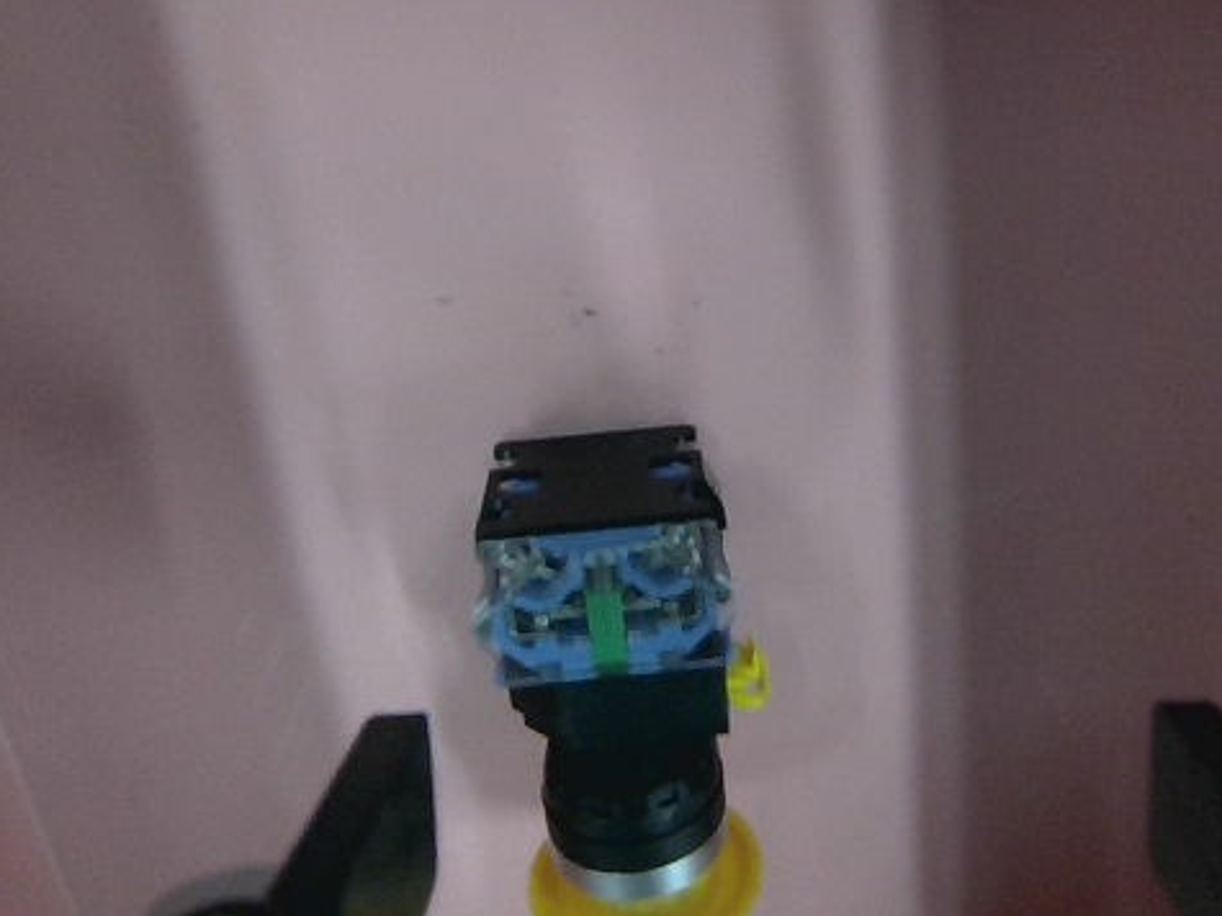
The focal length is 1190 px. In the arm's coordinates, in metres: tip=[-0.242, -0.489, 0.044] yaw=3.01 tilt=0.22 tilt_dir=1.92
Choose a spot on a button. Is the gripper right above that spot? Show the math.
Button: pixel (608, 688)
Where the gripper would land: (741, 577)
Gap right in the image ≈ -0.023 m
Gap up in the image ≈ 0.001 m
Image right, in the arm's axes = (cos(yaw), sin(yaw)) = (cos(3.01), sin(3.01)) = (-0.991, 0.131)
Image up, in the arm's axes = (-sin(yaw), cos(yaw)) = (-0.131, -0.991)
Move = gap right × image right + gap up × image up = -0.023 × (-0.991, 0.131) + 0.001 × (-0.131, -0.991) = (0.023, -0.004) m
Goal = tip + move = (-0.242, -0.489) + (0.023, -0.004) = (-0.219, -0.493) m
Distance to move = √(0.023² + (-0.004)²) = 0.023 m
Lined up (within 0.02 m)? 0.023 ≥ 0.02, so no
